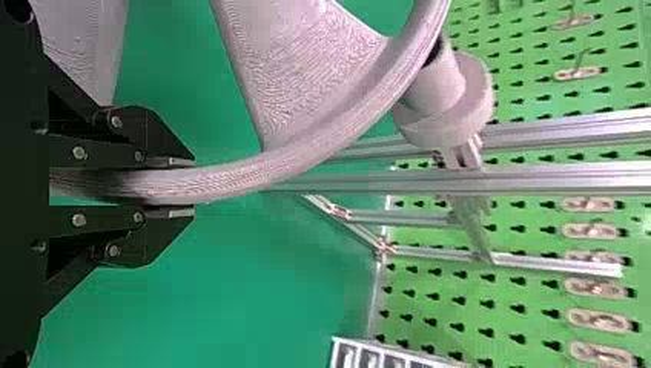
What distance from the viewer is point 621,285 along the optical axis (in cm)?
52.7

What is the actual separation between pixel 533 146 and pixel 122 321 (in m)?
0.398

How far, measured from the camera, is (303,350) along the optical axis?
51.3cm

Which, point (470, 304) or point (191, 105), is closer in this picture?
point (191, 105)

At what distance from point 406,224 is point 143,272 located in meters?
0.350

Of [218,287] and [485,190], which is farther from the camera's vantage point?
[218,287]

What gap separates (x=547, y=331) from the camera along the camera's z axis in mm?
552

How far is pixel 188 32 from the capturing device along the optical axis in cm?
35.5

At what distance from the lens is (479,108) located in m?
0.214

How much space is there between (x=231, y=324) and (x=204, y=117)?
0.248 m

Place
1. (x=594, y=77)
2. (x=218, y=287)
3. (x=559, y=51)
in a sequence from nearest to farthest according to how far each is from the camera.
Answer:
(x=218, y=287) < (x=594, y=77) < (x=559, y=51)

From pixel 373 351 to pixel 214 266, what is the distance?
1.029 ft

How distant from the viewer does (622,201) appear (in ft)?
1.882

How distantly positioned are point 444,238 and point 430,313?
0.156 metres

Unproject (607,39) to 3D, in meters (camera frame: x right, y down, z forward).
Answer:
(0.597, -0.316, 0.699)

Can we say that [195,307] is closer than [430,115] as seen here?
No

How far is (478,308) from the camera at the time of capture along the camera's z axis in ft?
2.023

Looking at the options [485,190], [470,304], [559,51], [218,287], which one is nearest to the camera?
[485,190]

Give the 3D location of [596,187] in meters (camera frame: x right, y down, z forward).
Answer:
(0.219, 0.001, 0.266)

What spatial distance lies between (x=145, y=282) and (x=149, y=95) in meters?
0.181

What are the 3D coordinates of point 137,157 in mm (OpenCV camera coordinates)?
(-68, -11, 118)

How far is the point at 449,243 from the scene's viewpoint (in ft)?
2.274

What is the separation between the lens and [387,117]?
80.0cm
